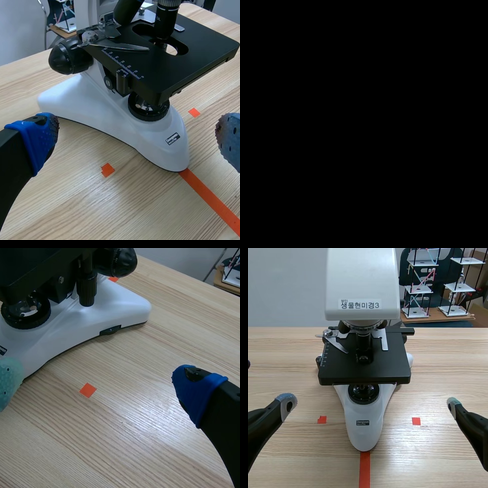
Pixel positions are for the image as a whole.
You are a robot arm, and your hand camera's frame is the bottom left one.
Q: What's the z-distance of the spot at (127, 358) from the camera? A rough figure will do. Write numbers in words.
A: Thirty-four centimetres.
Q: Depth ordering question: the spot at (58, 382) in front of the matching black knob @ (119, 260) relative to the camera?
A: No.
Q: Straight-line distance, the matching black knob @ (119, 260) to the spot at (58, 382)? A rough figure will do. Write numbers in words.
A: Twenty centimetres.
Q: how far is it the spot at (64, 262) to the spot at (127, 358)
A rough figure will do. Write numbers in words.
A: Nineteen centimetres.
Q: Camera distance of the spot at (199, 309)? A rough figure will do. Write numbers in words.
A: Forty-three centimetres.
Q: Which is the far one, the spot at (64, 262) or the spot at (29, 403)?
A: The spot at (29, 403).
